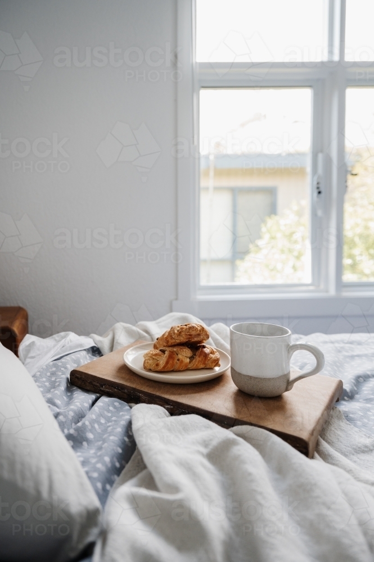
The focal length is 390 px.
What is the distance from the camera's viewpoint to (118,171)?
2.10 meters

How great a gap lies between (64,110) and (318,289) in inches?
67.7

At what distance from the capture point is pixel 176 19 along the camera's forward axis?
6.66 feet

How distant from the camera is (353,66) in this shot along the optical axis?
84.1 inches

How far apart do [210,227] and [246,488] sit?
186 cm

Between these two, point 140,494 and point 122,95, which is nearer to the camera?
point 140,494

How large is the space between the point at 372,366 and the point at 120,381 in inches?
26.0

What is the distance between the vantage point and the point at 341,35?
2.11 meters

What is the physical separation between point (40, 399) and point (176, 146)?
174cm

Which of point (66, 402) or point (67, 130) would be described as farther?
point (67, 130)

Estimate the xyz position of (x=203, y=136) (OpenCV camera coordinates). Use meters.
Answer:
(0.09, -0.81, 2.21)

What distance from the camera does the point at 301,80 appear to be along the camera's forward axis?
221cm

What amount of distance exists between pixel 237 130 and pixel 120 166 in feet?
2.27

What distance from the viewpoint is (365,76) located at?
2180 mm

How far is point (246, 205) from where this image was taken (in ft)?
7.47

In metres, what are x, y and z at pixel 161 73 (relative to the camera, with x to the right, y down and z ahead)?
(-0.13, -1.09, 2.07)

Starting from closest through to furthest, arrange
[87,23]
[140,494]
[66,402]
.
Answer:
[140,494] < [66,402] < [87,23]

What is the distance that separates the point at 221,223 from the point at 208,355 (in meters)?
1.53

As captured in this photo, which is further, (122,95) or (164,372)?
(122,95)

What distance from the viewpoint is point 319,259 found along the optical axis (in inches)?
91.4

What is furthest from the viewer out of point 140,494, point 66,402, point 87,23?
point 87,23

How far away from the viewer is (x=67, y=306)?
2.17 meters

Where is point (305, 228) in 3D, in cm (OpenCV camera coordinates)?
(70, -31, 231)
